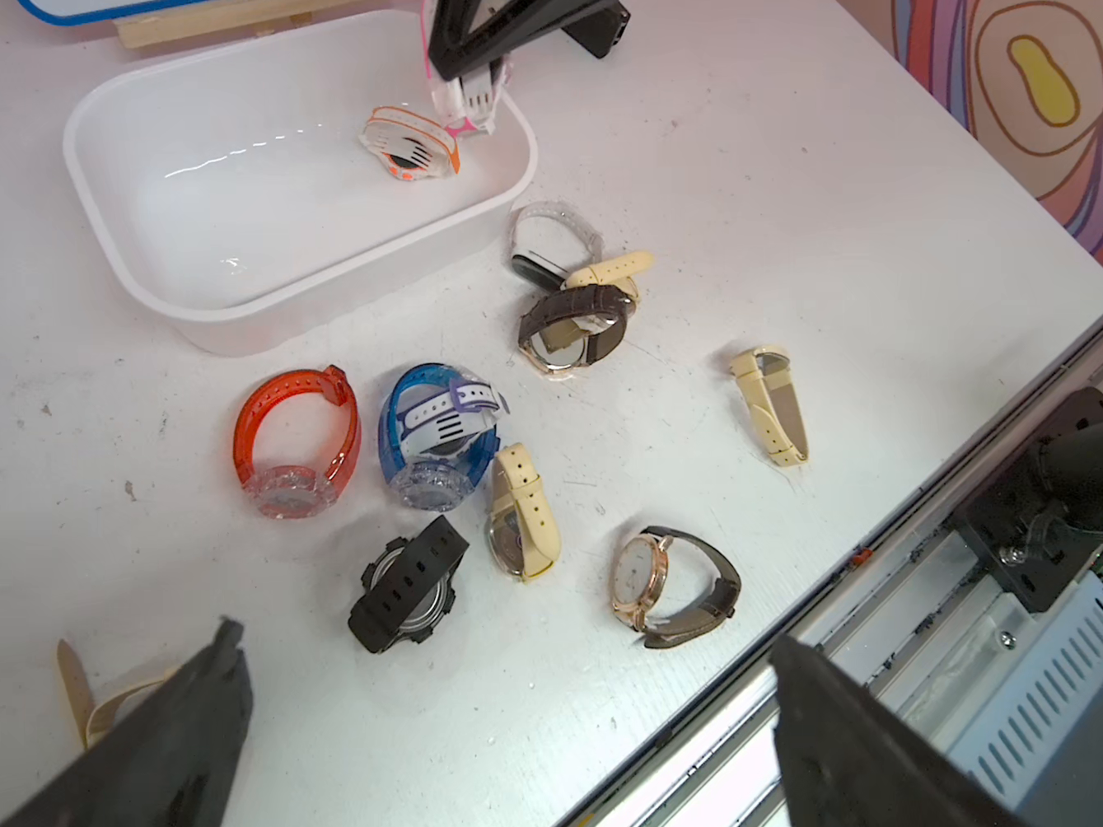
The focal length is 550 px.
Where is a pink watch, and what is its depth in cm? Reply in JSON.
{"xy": [461, 106], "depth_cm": 25.2}
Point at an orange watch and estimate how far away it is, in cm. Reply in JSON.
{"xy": [413, 147], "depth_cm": 39.1}
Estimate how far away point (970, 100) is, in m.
0.596
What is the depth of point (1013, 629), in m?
0.338
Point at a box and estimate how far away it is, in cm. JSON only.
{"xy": [84, 167], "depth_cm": 28.8}
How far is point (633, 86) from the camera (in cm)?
48.7
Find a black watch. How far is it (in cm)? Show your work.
Pixel: (408, 596)
Edge pixels: (360, 642), (460, 534)
Size in pixels = √((460 - 360)² + (642 - 534)²) = 147 px
True size ≈ 6.2 cm
Depth = focal length × true size / size in pixels = 550 × 6.2 / 147 = 23.2 cm
